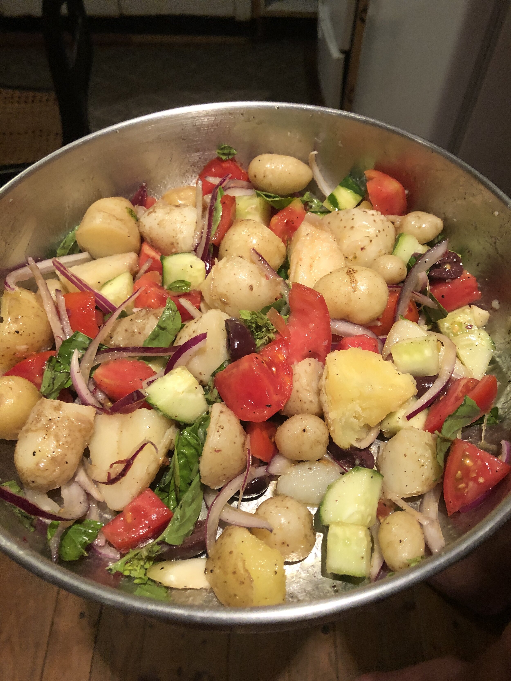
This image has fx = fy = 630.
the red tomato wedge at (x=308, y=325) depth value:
393 mm
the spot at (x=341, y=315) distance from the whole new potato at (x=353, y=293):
17 mm
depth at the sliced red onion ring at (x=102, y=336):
398 mm
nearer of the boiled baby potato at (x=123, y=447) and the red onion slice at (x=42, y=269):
the boiled baby potato
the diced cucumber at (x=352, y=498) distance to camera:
351 mm
